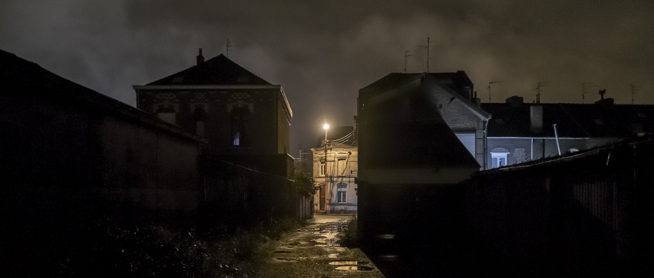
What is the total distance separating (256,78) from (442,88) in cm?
1127

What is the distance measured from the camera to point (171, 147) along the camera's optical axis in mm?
9336

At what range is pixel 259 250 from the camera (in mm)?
12953

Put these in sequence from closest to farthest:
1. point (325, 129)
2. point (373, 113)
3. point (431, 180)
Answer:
point (431, 180)
point (373, 113)
point (325, 129)

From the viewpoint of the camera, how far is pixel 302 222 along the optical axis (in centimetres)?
2875

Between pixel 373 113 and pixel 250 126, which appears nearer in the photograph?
pixel 373 113

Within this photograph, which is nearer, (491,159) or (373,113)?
(373,113)

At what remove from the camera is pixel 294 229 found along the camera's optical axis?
79.8 feet

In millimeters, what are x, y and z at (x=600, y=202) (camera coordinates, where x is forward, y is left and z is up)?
(7523, -4428, -1037)

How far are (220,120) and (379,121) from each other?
10331 millimetres

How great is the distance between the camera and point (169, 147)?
9203 mm

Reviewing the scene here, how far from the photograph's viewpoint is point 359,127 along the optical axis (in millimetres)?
22156

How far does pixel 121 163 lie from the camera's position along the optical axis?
284 inches

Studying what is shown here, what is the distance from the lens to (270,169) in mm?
26844

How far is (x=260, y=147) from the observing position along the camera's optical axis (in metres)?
27.8

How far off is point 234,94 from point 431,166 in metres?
14.3

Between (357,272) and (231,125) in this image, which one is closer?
(357,272)

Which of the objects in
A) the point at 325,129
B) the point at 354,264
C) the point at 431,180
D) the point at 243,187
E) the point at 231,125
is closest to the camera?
the point at 354,264

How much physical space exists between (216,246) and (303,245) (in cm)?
716

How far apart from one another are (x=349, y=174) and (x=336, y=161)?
1988mm

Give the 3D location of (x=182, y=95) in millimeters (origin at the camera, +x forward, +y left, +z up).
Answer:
(28125, 8735, 2620)

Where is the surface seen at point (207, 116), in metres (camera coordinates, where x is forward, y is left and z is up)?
(28.09, 7.20, 1.38)

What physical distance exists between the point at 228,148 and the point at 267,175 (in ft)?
29.1
